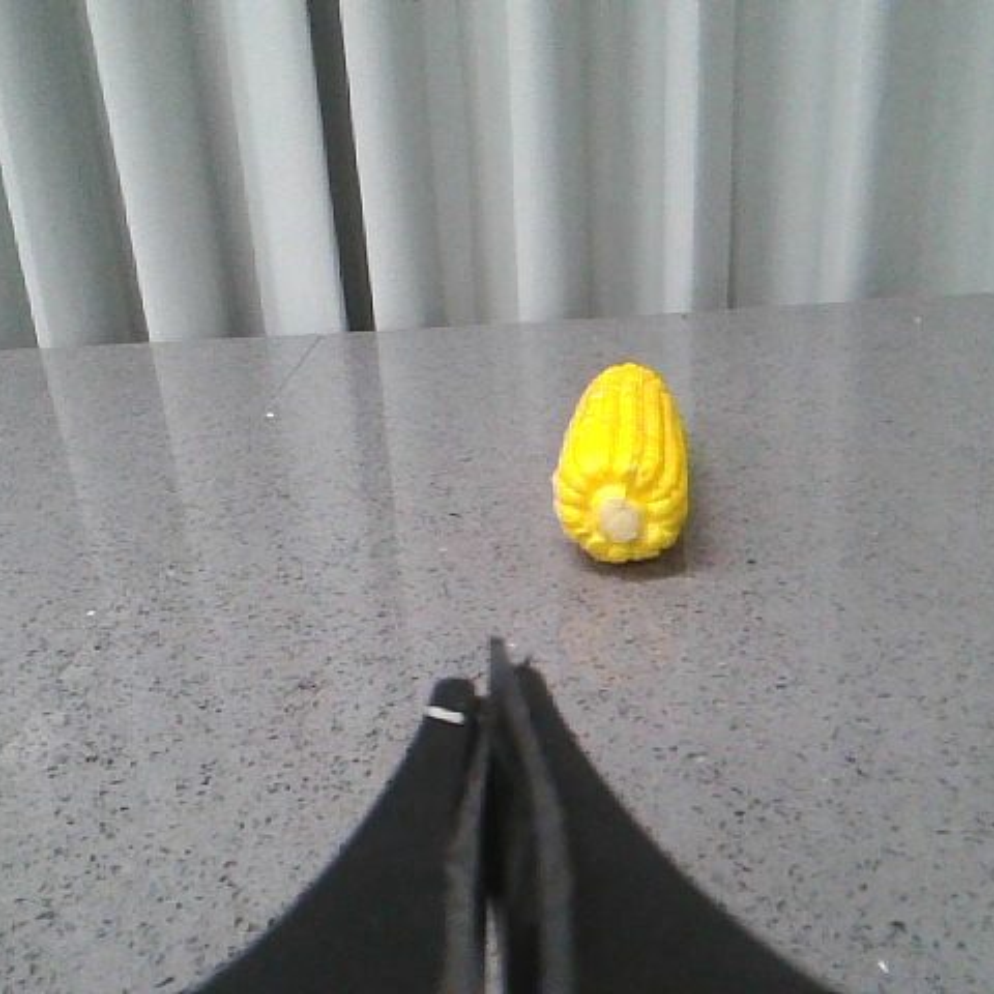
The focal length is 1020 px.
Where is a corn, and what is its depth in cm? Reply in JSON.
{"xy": [620, 477], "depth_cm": 35.8}
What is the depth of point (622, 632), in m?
0.34
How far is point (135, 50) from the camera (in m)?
0.73
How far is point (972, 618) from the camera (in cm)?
33.2
